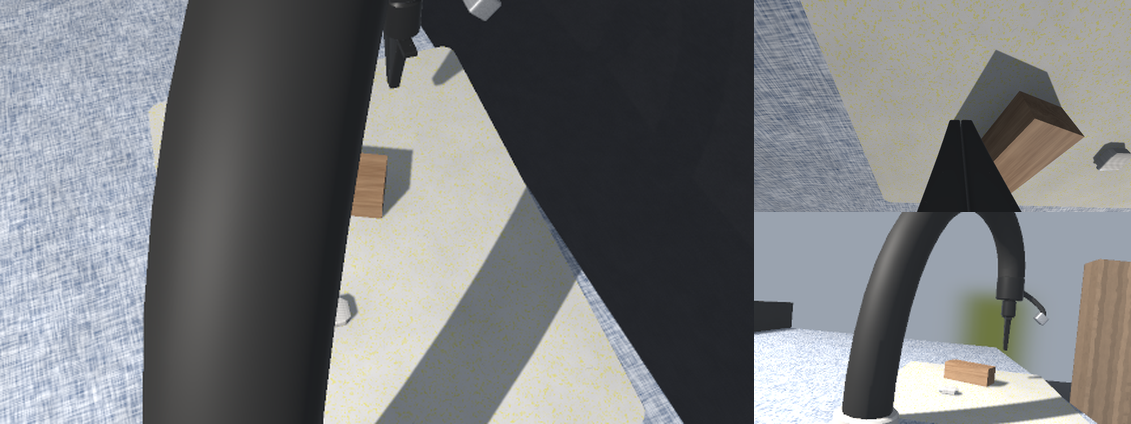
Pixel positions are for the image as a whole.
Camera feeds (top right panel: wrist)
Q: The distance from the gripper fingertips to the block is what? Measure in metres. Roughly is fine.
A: 0.09
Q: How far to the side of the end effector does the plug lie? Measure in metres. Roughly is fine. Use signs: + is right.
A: 0.20
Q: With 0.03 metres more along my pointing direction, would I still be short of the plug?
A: yes
